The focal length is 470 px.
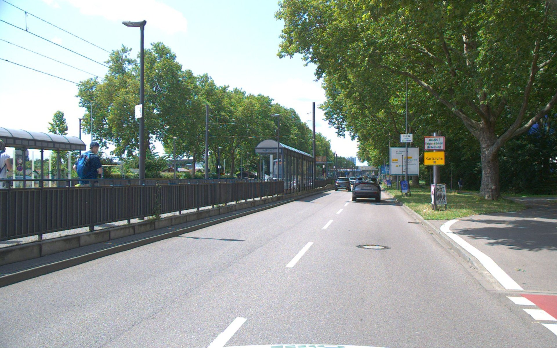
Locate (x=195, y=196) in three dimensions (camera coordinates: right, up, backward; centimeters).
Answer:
(-267, -73, -1421)

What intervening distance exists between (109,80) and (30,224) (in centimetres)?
5351

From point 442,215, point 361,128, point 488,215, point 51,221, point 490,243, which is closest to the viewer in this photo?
point 51,221

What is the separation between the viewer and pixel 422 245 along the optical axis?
11.1m

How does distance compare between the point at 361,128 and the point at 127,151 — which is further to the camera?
the point at 361,128

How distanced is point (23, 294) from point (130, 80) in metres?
58.2

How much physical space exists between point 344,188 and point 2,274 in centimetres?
4856

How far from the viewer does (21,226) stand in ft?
23.6

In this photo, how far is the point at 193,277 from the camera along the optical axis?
7.06 metres

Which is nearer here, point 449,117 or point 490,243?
point 490,243

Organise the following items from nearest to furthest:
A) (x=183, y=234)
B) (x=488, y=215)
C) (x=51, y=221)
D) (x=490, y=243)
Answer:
(x=51, y=221) < (x=490, y=243) < (x=183, y=234) < (x=488, y=215)

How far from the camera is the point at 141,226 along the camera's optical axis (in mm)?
10566

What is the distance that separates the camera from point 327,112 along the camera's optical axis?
65055mm

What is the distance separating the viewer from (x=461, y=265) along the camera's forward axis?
870 centimetres

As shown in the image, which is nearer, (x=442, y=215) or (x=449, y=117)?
(x=442, y=215)

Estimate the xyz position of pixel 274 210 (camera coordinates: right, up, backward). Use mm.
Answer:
(-399, -1672, -21171)

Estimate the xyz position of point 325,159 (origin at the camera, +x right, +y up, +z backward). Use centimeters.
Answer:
(550, 151, -6079)

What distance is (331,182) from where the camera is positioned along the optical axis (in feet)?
211

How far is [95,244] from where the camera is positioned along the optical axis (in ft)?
29.0

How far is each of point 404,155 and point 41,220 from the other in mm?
51481

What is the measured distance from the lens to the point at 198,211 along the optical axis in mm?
14437

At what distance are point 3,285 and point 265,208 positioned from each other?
1513 centimetres

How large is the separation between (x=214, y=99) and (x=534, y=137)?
48.3m
